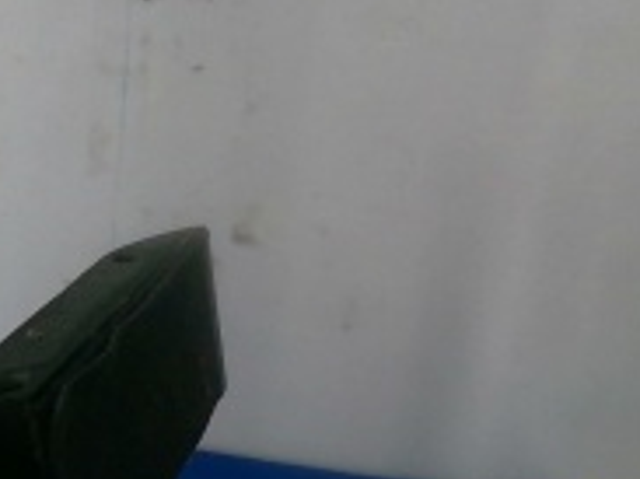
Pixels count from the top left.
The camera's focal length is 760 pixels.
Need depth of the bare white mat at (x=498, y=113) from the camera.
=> 21.6 centimetres
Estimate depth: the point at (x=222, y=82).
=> 22.9 centimetres
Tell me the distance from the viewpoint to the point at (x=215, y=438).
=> 26.2 centimetres
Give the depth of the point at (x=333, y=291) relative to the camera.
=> 24.0 centimetres
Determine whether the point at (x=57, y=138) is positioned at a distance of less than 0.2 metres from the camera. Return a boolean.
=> false
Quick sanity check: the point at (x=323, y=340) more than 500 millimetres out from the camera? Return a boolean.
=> false
